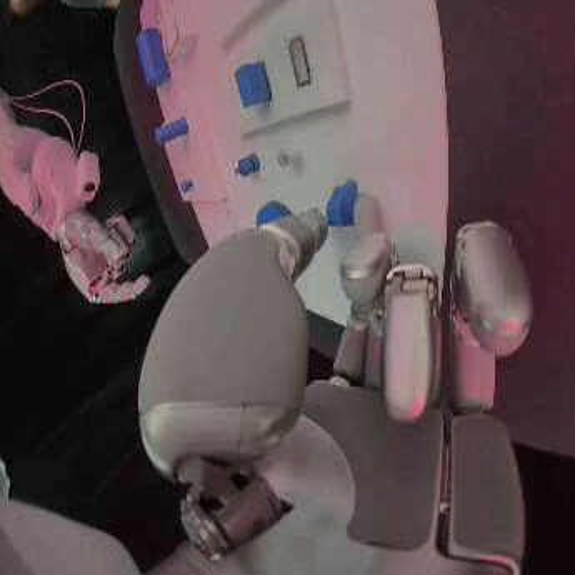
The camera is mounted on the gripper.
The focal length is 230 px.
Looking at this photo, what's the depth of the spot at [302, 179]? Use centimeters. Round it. 16 cm
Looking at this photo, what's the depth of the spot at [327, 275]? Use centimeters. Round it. 20 cm
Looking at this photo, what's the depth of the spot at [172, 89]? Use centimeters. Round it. 23 cm
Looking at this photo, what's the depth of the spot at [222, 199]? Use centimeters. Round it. 27 cm
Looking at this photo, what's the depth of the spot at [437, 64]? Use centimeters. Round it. 6 cm
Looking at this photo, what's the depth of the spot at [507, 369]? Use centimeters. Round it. 11 cm
